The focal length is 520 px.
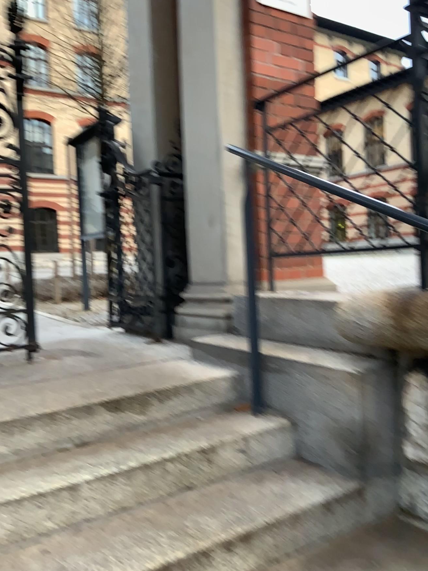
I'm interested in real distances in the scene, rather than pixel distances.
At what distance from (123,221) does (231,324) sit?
4.69ft

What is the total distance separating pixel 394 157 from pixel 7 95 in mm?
2023

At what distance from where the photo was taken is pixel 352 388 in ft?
6.11

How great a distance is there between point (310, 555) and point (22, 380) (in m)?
1.39

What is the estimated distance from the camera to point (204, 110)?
9.94ft

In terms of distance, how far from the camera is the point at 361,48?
223 centimetres

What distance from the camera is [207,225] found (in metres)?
3.06

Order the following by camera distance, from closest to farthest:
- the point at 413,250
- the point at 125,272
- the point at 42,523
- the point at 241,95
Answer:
1. the point at 42,523
2. the point at 413,250
3. the point at 241,95
4. the point at 125,272

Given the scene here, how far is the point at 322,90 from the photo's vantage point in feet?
9.25

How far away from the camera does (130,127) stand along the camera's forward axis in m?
3.74

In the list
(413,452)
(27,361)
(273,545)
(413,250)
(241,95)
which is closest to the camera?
(273,545)

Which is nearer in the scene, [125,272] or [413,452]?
[413,452]

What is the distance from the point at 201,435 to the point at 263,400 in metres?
0.37

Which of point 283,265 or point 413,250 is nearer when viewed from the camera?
point 413,250

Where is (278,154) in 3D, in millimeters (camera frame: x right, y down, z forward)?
(371, -756, 3006)

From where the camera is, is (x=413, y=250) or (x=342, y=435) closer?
(x=342, y=435)

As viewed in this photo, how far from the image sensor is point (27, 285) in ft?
9.47

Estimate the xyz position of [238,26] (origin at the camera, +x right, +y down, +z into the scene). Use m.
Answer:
(0.14, -1.50, 2.99)

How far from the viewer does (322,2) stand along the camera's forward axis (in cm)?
315

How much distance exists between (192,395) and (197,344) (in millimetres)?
480

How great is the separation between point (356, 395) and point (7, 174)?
2.10 meters

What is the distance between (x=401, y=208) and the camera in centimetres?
201

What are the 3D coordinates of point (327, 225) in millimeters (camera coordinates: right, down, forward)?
(537, -282, 2473)
